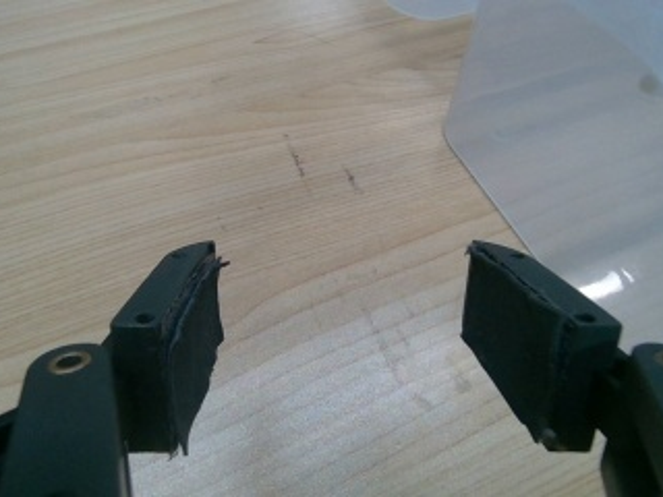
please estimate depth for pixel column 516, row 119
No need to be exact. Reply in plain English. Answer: That's 180 millimeters.
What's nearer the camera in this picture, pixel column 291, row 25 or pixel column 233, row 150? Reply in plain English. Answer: The nearer one is pixel column 233, row 150.
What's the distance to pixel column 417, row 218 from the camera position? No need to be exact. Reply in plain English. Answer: Close to 203 millimeters.
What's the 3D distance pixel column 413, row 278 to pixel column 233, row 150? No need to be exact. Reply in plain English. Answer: 107 millimeters
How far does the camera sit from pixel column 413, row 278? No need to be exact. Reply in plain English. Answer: Roughly 187 millimeters.
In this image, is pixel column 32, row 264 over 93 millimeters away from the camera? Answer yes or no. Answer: yes
